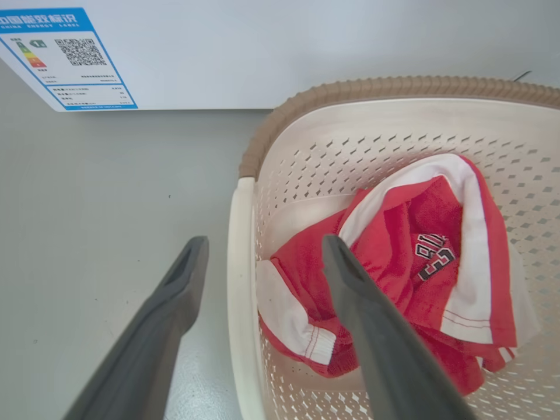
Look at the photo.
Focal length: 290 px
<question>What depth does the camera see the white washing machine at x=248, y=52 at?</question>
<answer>21.9 cm.</answer>
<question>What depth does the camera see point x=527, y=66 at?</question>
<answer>25.6 cm.</answer>
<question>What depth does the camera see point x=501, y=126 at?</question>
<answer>22.3 cm.</answer>
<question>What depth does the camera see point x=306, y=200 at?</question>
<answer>27.6 cm.</answer>
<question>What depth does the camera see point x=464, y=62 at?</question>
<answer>24.6 cm.</answer>
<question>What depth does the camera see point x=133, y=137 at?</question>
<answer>29.8 cm.</answer>
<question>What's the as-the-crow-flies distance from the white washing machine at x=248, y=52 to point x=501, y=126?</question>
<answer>20.6 cm.</answer>
